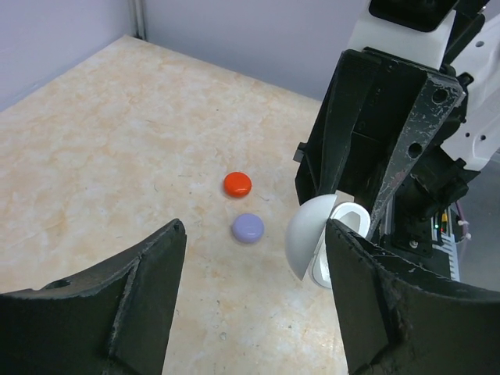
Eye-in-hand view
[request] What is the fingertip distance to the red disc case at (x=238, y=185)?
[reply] 375mm
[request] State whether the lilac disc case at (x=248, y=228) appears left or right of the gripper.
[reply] Left
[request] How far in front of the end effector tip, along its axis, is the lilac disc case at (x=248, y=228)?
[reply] 174mm
